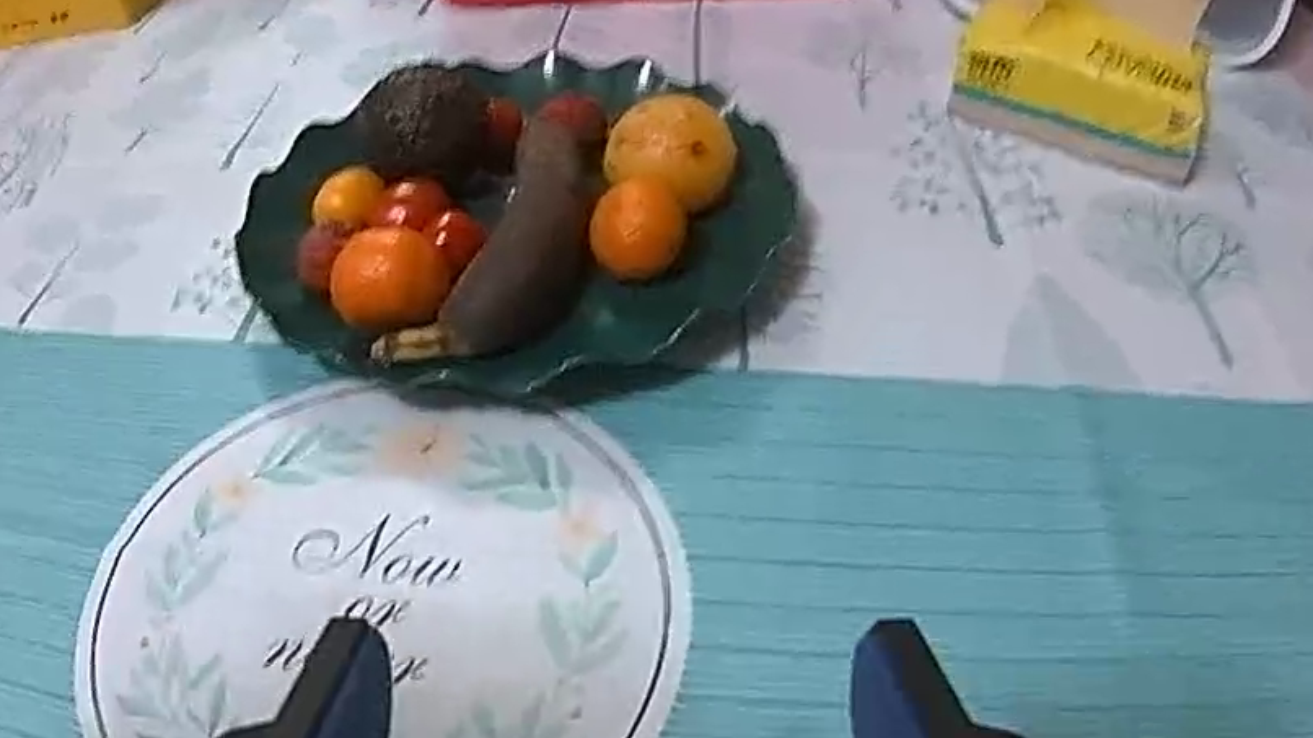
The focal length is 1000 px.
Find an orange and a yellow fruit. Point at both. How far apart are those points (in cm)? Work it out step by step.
Orange: pixel (637, 232), depth ≈ 38.0 cm
Yellow fruit: pixel (675, 142), depth ≈ 39.8 cm
Gap across the image ≈ 4.3 cm
Depth gap = 39.8 − 38.0 = 1.8 cm
Distance = √(gap across the image² + depth gap²) = √(4.3² + 1.8²) = 4.7 cm
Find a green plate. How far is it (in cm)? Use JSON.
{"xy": [619, 326], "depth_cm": 38.0}
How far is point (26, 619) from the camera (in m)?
0.296
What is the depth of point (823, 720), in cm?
26.8
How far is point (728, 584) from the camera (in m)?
0.303
